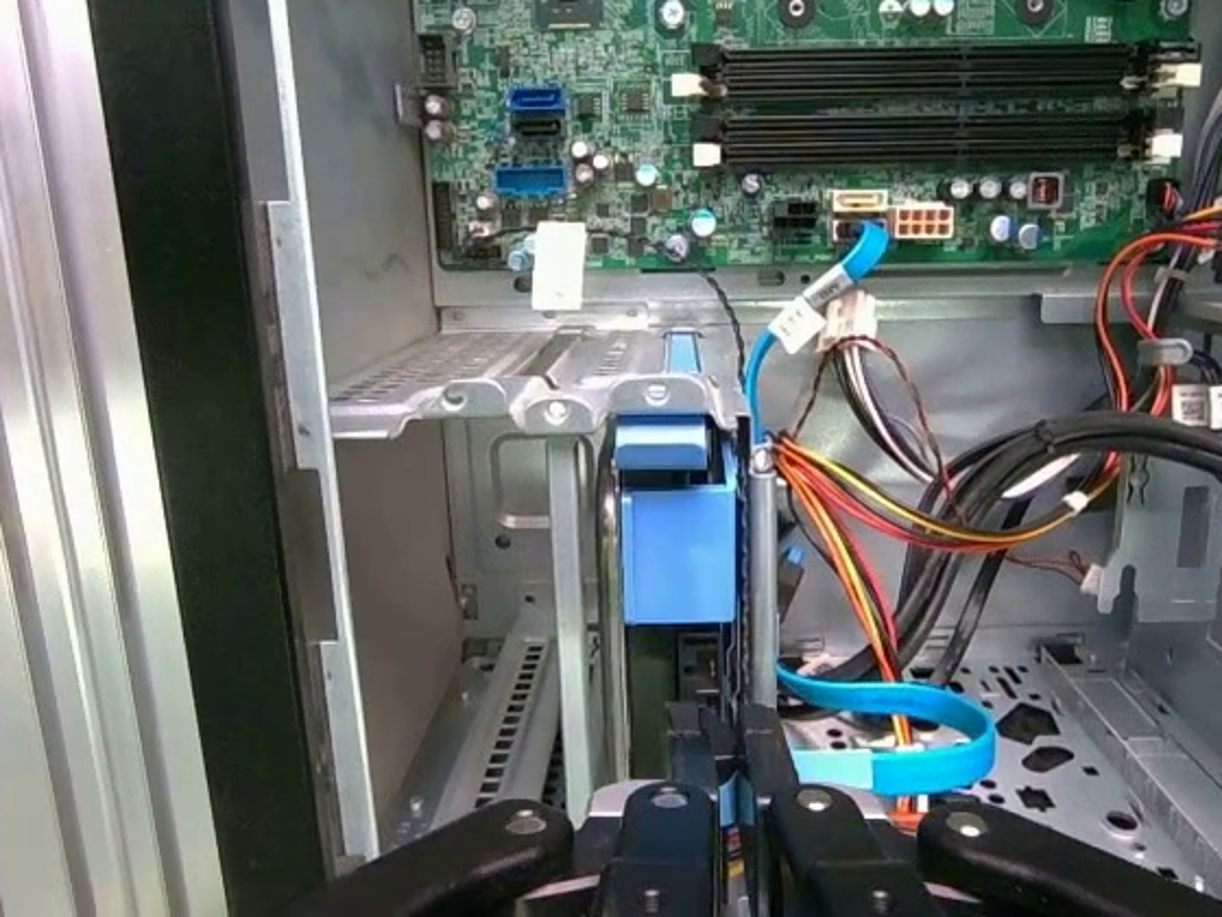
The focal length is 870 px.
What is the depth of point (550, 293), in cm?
22.5
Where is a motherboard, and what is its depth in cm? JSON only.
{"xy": [719, 66], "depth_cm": 25.9}
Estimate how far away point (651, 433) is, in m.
0.152
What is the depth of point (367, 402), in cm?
15.9
